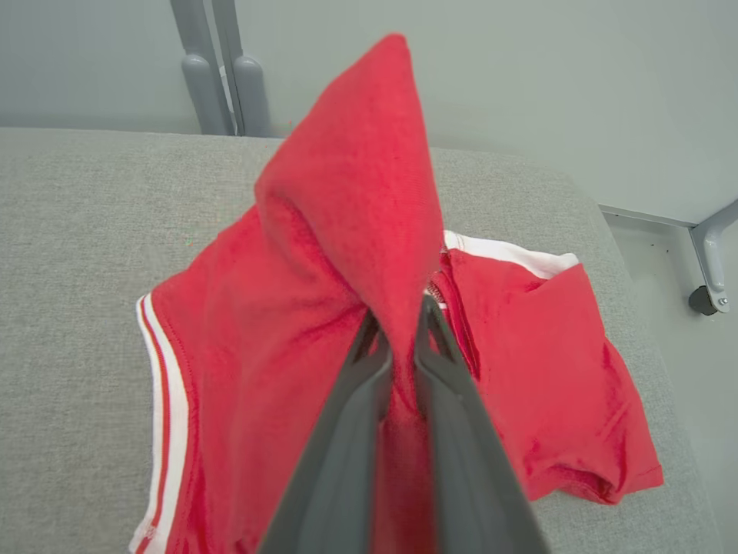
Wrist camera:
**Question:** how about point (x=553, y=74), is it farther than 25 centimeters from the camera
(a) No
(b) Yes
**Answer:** (b) Yes

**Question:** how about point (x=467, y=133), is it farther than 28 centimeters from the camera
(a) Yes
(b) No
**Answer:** (a) Yes

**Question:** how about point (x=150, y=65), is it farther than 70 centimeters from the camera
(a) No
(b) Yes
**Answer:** (a) No

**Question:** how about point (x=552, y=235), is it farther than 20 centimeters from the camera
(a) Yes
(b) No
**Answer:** (a) Yes

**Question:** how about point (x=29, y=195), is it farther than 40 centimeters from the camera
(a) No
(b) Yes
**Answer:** (a) No

